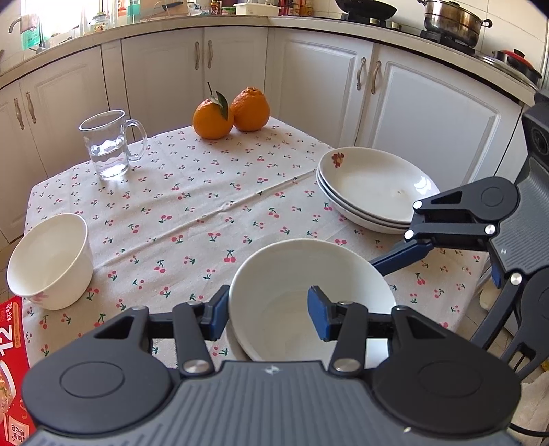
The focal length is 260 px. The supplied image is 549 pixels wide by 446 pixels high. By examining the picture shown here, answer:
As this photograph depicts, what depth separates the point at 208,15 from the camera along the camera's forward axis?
0.796 metres

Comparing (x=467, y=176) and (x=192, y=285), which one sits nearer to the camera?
(x=192, y=285)

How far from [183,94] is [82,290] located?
1106 mm

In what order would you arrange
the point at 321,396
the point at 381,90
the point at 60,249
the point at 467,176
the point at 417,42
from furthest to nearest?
the point at 381,90
the point at 467,176
the point at 417,42
the point at 60,249
the point at 321,396

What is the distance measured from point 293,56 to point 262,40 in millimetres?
216

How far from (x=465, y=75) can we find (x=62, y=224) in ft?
3.379

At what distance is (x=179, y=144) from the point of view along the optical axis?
0.441 metres

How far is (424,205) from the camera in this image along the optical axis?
0.166 meters

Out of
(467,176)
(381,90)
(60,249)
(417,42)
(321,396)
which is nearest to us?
(321,396)

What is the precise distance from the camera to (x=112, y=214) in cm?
29.3

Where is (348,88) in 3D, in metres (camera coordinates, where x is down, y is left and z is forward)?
(-0.588, -0.317, 0.905)

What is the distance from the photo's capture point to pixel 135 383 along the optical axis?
45 millimetres

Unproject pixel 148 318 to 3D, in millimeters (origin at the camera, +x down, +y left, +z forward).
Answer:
(34, 48, 88)

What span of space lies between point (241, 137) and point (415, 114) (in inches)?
26.97

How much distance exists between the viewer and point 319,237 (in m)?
0.296

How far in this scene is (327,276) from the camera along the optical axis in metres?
0.186

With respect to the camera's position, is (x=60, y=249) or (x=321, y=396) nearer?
(x=321, y=396)

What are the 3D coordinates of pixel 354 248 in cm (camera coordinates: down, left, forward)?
(2.1, -9.6, 28.6)

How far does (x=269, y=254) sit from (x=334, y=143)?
1.076 metres

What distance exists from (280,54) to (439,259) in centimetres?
124.4

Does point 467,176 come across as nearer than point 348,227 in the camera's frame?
No

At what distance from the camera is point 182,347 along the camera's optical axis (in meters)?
0.067

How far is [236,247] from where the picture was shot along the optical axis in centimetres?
27.4
